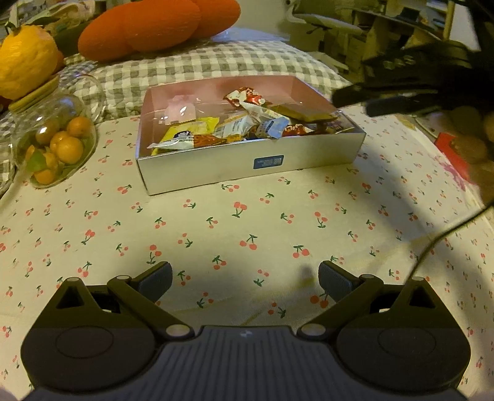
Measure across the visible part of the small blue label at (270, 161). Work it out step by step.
True span ≈ 3.1 cm
Endpoints: (253, 164), (283, 160)
Span in the image = √((283 − 253)² + (164 − 160)²) = 30 px
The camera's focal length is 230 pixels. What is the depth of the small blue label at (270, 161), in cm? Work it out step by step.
Distance from the camera = focal length × true span ÷ span in the image = 230 × 3.1 ÷ 30 = 23.8 cm
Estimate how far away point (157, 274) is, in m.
0.115
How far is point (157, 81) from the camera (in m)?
0.309
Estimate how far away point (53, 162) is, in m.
0.212
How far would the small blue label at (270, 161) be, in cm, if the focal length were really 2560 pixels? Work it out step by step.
Distance from the camera = focal length × true span ÷ span in the image = 2560 × 3.1 ÷ 30 = 264.5 cm
